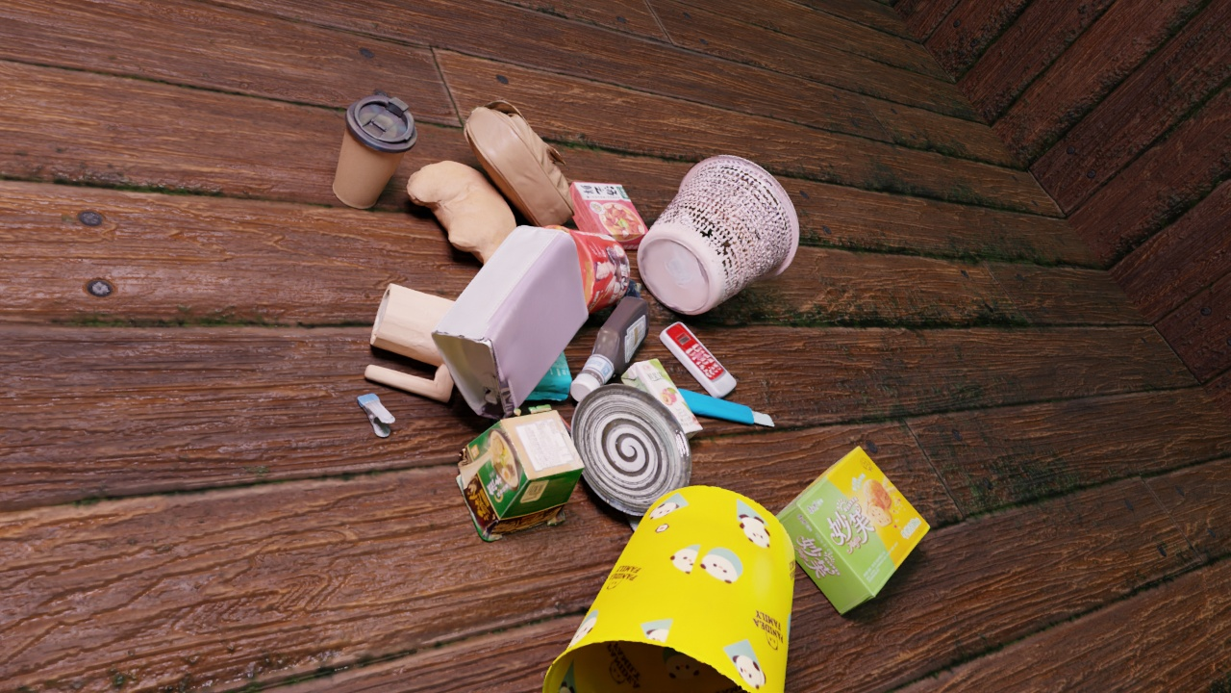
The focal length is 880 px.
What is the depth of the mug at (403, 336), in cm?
106.1
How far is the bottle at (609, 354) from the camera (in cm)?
121.3
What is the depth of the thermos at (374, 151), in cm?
116.3
